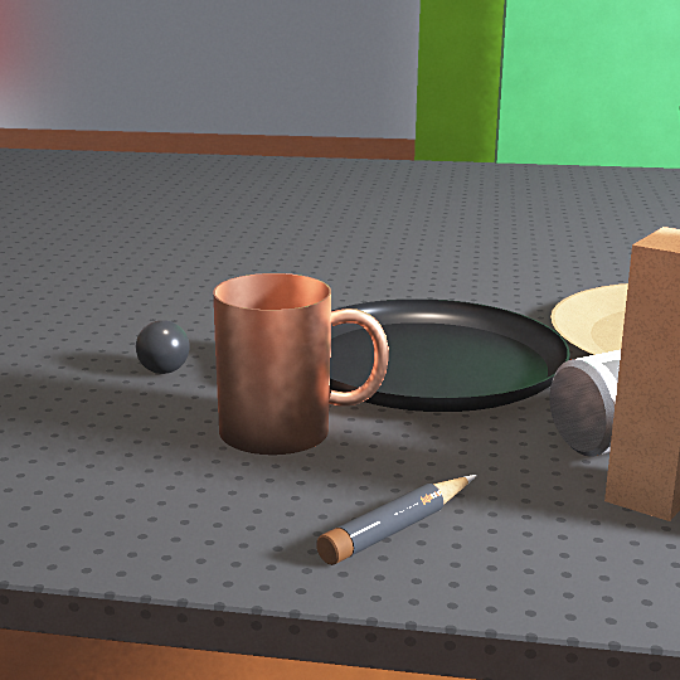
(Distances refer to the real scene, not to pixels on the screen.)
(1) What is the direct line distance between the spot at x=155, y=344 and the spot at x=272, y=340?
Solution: approx. 16.9 cm
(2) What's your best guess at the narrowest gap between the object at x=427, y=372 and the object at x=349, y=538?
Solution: approx. 9.1 cm
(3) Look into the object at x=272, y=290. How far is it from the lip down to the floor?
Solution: approx. 10.0 cm
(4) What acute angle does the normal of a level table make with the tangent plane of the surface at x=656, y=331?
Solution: approx. 0 deg
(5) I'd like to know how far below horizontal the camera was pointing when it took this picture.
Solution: approx. 21 deg
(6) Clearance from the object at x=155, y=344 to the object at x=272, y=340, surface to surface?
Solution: approx. 8.1 cm
